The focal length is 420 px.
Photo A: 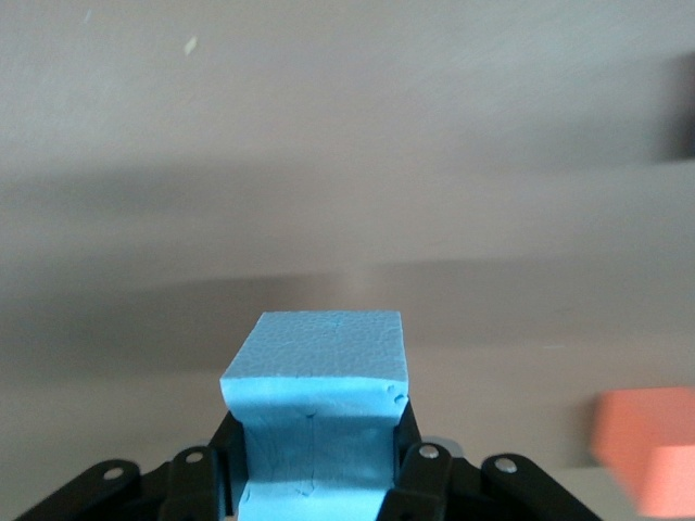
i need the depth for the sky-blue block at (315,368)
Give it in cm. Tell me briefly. Somewhere near 13.4 cm.
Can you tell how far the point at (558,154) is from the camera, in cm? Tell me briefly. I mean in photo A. That's 25.6 cm.
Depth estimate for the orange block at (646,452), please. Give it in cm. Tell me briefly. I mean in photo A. Looks like 27.8 cm.
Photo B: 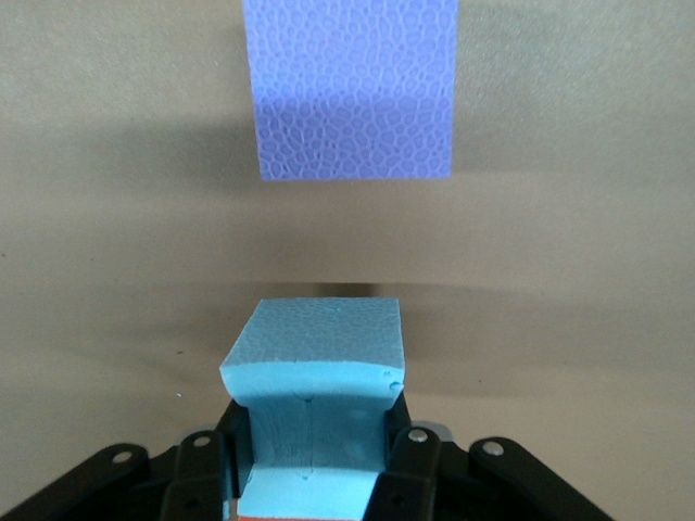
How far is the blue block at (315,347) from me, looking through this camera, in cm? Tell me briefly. Around 14.3 cm.
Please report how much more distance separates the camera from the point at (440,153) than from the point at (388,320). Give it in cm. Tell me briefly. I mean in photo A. The point at (440,153) sits 8.8 cm further back.
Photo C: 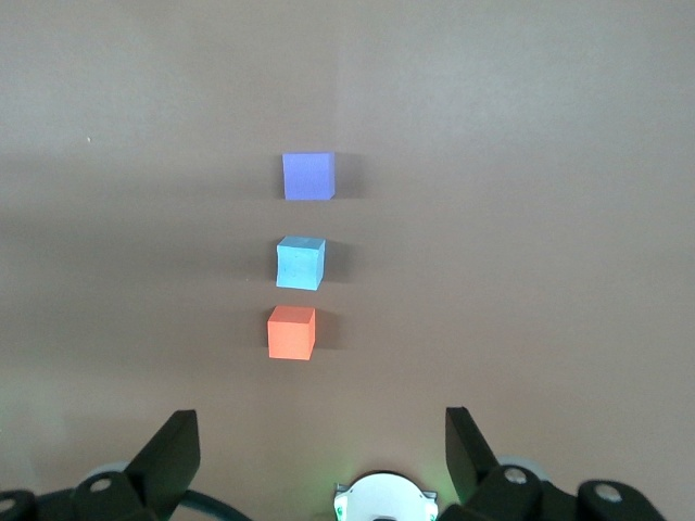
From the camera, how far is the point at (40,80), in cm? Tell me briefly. The depth is 59.9 cm.
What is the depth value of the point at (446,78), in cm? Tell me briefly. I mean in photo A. Roughly 24.1 cm from the viewpoint.
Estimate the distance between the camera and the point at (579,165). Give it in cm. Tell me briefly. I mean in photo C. Its depth is about 56.3 cm.
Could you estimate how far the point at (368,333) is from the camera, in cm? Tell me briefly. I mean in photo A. Somewhere near 15.6 cm.
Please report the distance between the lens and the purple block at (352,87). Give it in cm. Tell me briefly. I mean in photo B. Estimated at 12.2 cm.
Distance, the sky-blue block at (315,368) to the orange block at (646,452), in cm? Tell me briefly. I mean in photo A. Somewhere around 27.0 cm.
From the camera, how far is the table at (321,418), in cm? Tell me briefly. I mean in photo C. It's about 73.4 cm away.
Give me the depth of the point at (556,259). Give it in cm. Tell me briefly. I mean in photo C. Looks like 60.6 cm.
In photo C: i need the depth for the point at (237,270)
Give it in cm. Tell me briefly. Maybe 66.2 cm.
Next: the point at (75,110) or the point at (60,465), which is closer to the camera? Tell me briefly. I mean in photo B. Going with the point at (75,110).
